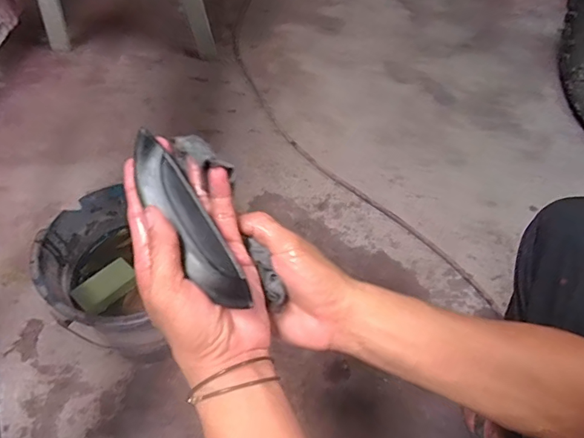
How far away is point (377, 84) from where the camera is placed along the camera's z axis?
138.3 cm

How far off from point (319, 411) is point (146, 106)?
0.93 m

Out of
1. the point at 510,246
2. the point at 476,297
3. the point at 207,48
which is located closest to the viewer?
the point at 476,297

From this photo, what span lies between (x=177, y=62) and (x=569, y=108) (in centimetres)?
118.5

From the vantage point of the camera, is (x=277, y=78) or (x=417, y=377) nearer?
(x=417, y=377)

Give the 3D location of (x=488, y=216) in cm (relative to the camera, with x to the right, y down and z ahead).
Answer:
(47.3, -0.7, 109.0)

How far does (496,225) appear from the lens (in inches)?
42.29

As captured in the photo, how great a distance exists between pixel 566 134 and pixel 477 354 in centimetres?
118.8

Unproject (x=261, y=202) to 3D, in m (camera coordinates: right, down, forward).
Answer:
(-0.071, -0.037, 1.067)

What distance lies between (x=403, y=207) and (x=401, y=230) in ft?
0.23

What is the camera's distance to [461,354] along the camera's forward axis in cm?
35.9

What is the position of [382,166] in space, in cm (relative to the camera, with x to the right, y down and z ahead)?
(23.3, -13.7, 117.5)

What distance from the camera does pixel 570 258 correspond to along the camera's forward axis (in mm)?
465

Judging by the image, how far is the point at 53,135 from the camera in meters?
1.21

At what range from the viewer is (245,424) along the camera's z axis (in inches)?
12.40

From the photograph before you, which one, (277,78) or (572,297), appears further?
(277,78)

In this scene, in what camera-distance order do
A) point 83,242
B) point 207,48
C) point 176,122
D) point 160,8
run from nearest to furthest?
point 83,242
point 176,122
point 207,48
point 160,8

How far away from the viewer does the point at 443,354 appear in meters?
0.36

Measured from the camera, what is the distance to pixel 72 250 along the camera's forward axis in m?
0.78

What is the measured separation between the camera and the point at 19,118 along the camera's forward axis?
4.037 feet

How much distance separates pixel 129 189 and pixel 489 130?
1180 millimetres

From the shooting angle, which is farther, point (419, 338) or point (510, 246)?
point (510, 246)

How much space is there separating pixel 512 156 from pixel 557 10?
0.89 m
